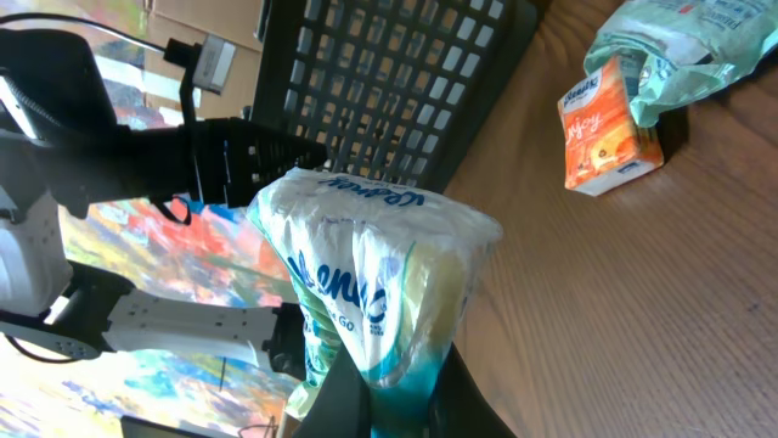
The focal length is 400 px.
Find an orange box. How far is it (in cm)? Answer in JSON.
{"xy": [612, 147], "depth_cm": 22.6}
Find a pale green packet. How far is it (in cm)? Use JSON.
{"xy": [703, 40], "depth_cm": 18.1}
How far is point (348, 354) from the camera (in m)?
0.075
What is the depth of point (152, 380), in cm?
155.7
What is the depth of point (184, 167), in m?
0.313
